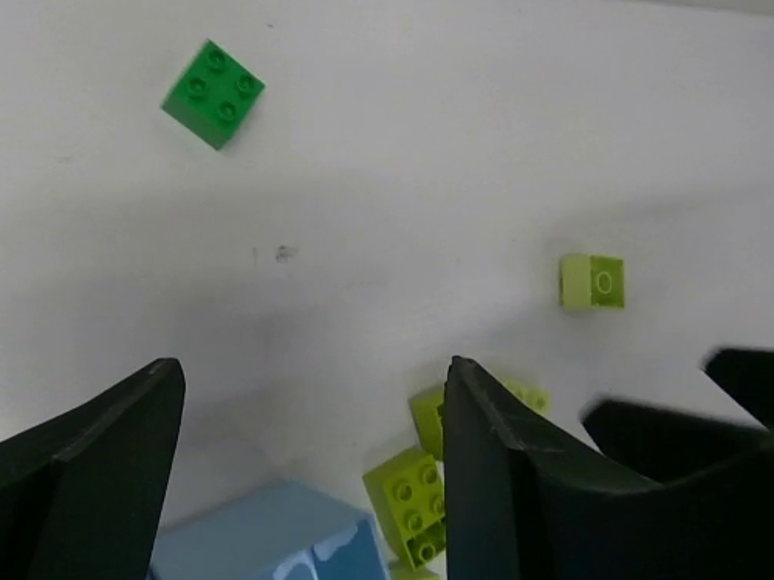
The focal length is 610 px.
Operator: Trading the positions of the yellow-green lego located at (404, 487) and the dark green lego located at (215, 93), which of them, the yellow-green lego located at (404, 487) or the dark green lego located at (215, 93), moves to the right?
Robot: the dark green lego
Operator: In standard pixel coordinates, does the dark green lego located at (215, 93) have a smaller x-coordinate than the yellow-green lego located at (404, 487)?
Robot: yes
